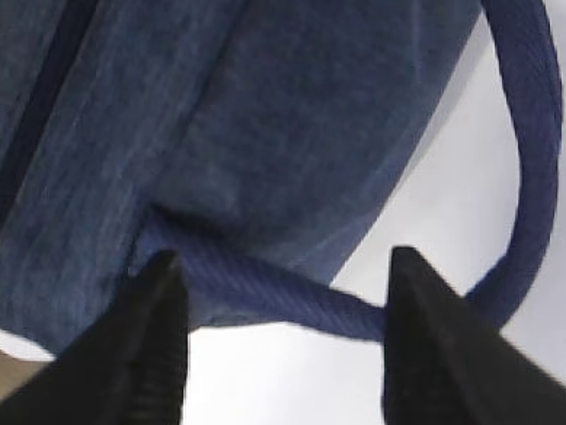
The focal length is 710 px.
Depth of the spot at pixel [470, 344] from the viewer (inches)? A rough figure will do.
Depth: 3 in.

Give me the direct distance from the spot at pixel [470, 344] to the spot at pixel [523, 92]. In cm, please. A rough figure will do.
Somewhere around 10 cm.

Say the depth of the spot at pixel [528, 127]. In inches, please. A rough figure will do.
7 in.

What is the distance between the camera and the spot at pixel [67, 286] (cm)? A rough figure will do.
Roughly 19 cm from the viewpoint.

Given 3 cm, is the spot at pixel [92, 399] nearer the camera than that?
no

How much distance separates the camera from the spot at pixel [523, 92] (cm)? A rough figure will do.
Somewhere near 18 cm.

